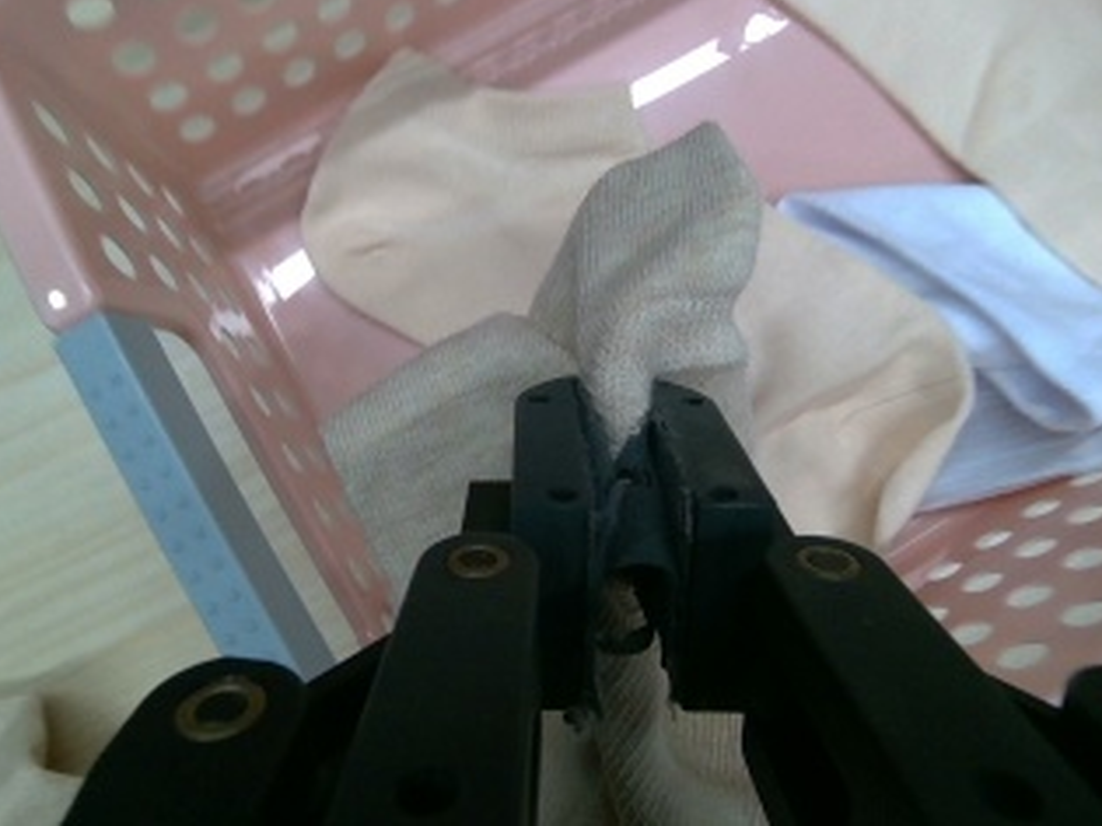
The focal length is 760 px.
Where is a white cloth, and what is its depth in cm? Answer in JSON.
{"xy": [1100, 365], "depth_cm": 18.0}
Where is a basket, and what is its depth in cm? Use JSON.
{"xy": [145, 99], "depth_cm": 17.5}
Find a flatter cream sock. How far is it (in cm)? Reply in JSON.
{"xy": [1079, 85], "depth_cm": 21.7}
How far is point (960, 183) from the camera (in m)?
0.22
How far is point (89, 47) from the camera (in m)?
0.15
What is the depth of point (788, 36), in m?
0.22
